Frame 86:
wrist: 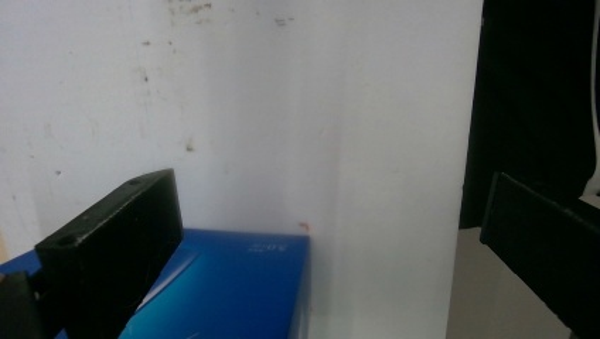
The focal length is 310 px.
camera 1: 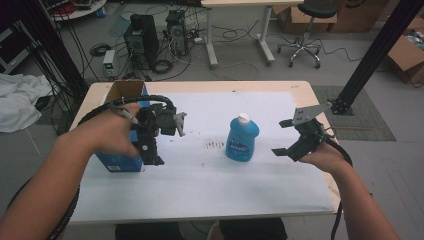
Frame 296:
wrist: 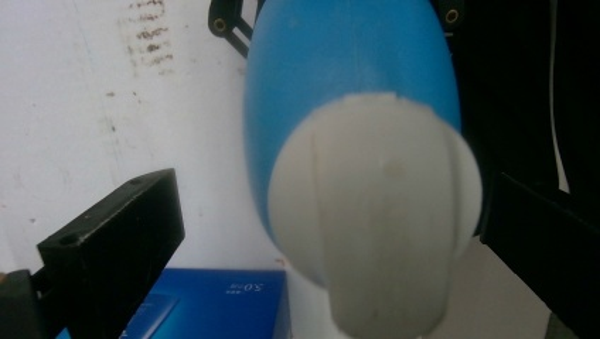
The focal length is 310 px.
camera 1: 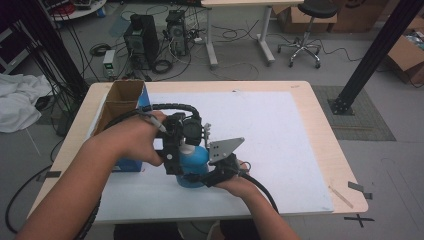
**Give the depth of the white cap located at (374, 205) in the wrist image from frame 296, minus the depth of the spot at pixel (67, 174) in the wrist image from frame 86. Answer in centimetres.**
-27.6 cm

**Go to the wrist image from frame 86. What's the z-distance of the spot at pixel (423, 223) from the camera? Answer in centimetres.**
Approximately 29.0 cm

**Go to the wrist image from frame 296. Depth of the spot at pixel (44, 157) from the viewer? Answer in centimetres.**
Approximately 30.3 cm

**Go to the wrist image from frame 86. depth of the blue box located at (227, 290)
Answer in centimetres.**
Approximately 22.5 cm

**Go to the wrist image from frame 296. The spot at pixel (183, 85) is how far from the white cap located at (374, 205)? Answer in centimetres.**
Approximately 26.4 cm

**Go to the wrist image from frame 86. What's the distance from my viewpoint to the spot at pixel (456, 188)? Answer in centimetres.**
Approximately 27.9 cm

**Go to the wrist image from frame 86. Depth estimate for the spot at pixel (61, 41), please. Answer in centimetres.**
Approximately 29.0 cm

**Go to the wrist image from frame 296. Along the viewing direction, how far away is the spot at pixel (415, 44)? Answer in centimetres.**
Approximately 5.7 cm

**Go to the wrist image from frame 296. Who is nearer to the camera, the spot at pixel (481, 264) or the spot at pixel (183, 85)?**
The spot at pixel (183, 85)

